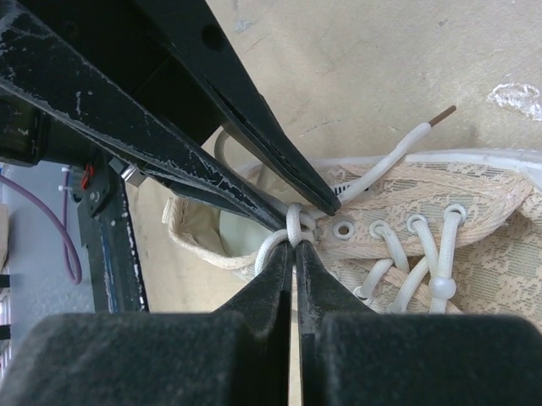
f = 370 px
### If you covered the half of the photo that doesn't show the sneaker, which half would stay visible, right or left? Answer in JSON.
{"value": "right"}

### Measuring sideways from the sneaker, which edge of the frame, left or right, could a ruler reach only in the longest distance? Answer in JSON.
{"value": "left"}

